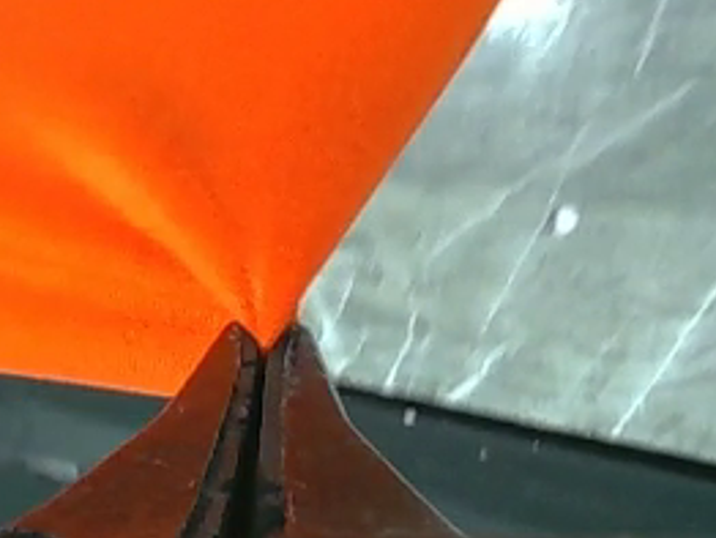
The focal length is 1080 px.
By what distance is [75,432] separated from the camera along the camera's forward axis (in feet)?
1.413

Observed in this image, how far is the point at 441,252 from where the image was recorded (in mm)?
335

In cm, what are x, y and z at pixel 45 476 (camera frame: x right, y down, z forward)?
(-13.1, 8.6, 44.6)

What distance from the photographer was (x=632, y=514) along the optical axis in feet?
1.152

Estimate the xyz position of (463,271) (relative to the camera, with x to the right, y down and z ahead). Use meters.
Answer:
(0.032, 0.000, 0.335)

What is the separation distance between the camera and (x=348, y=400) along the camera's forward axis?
1.225 feet

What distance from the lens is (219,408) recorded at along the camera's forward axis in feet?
0.360

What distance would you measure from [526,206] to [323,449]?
0.745ft

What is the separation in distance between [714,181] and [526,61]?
0.197ft

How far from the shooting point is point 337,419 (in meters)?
0.108

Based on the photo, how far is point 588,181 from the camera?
0.306 metres

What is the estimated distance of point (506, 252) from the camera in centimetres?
32.6

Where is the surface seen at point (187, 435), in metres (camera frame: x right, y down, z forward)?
(-0.016, 0.016, 0.102)

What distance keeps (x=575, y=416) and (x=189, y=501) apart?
0.892 ft

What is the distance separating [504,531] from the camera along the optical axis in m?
0.373

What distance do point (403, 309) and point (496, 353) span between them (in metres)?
0.032
